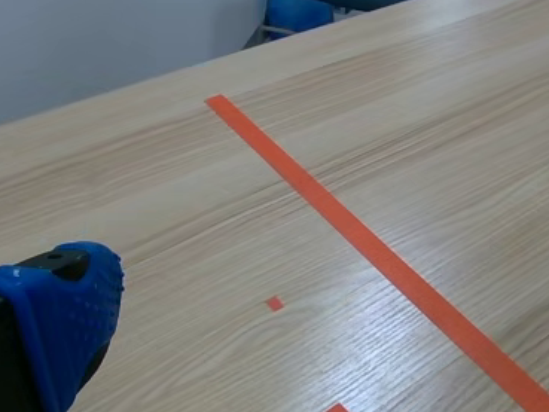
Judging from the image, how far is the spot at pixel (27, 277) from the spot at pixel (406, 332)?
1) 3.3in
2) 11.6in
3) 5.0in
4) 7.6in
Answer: 2
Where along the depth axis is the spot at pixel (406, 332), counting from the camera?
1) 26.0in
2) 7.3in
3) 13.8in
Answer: 3
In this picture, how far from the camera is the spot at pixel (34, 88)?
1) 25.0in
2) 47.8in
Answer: 2
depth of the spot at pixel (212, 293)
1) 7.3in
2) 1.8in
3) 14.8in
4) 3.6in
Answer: 3
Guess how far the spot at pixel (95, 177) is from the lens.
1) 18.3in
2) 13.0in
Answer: 1
